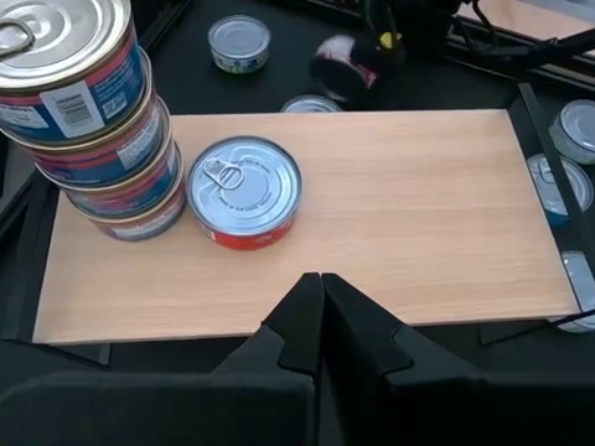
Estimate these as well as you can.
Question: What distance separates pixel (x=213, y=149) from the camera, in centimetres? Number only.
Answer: 29.2

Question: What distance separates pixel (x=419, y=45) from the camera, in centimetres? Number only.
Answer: 61.1

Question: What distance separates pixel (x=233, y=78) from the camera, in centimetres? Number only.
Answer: 56.6

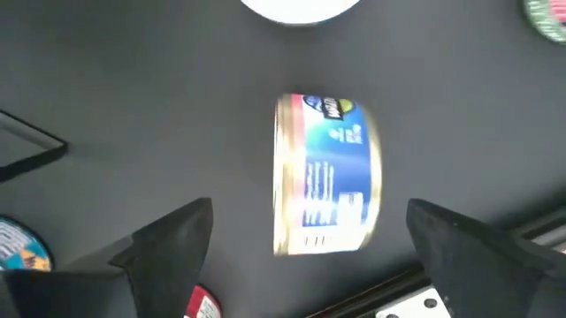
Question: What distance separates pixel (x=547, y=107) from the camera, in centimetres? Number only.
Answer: 17.3

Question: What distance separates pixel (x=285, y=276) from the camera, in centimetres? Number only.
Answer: 22.8

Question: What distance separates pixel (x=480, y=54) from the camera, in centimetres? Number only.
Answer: 16.5

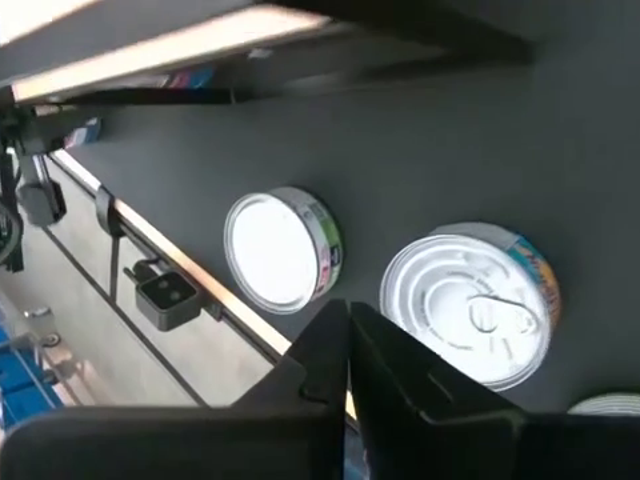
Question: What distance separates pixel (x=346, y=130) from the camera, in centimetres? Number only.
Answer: 26.8

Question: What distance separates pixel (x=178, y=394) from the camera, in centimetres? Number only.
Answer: 233.7

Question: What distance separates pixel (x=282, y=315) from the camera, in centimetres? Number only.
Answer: 35.1

